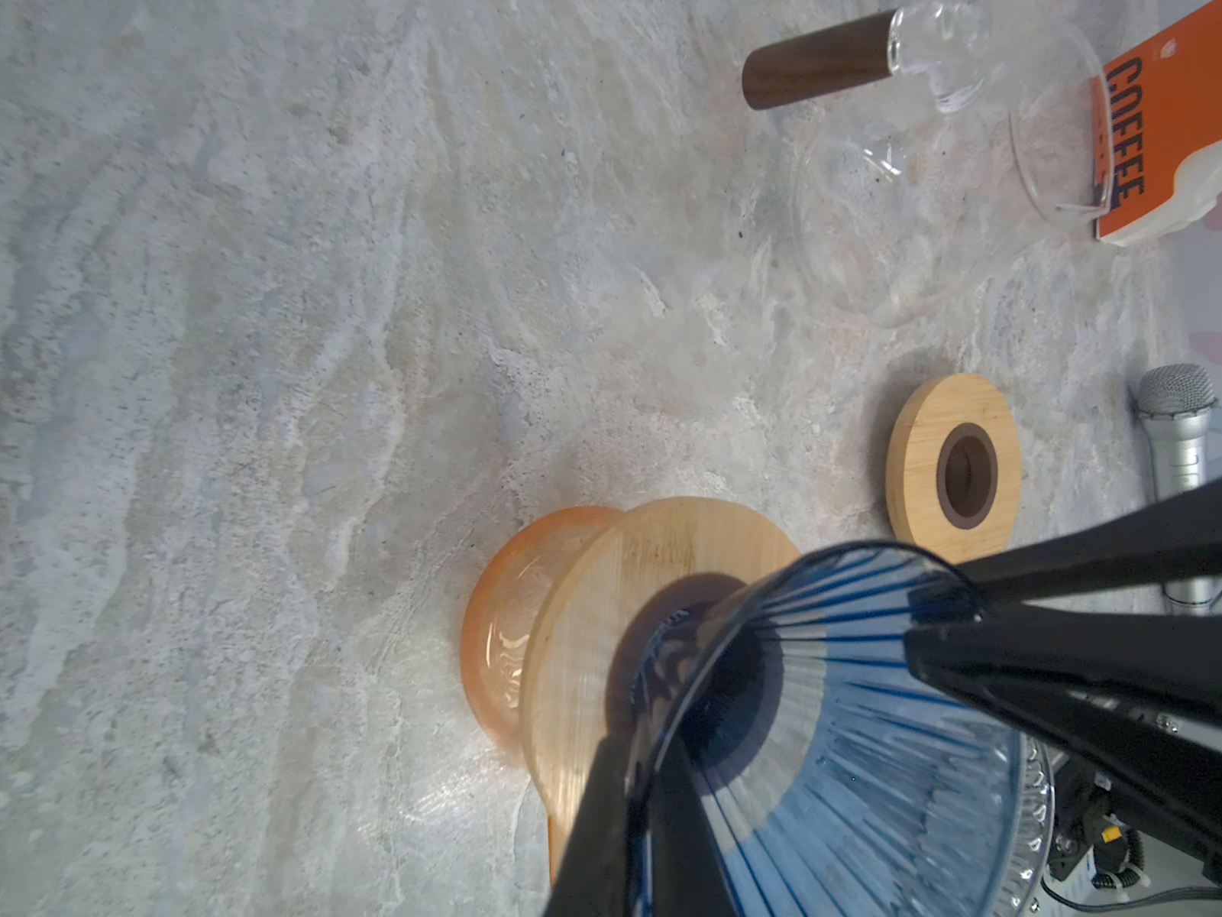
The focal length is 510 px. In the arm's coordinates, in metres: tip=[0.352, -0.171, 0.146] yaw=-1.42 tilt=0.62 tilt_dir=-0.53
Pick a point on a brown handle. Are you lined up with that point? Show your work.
Brown handle: at (822, 62)
Where the gripper would land, going straight down: (568, 687)
Gap right in the image ≈ 0.119 m
Gap up in the image ≈ 0.204 m
Image right, in the arm's axes = (cos(yaw), sin(yaw)) = (cos(-1.42), sin(-1.42)) = (0.150, -0.989)
Image up, in the arm's axes = (-sin(yaw), cos(yaw)) = (0.989, 0.150)
Move = gap right · image right + gap up · image up = 0.119 · (0.150, -0.989) + 0.204 · (0.989, 0.150) = (0.220, -0.087) m
Goal = tip + move = (0.352, -0.171) + (0.220, -0.087) = (0.572, -0.258) m
Distance to move = √(0.220² + (-0.087)²) = 0.237 m
Lined up (within 0.02 m)? 0.237 ≥ 0.02, so no
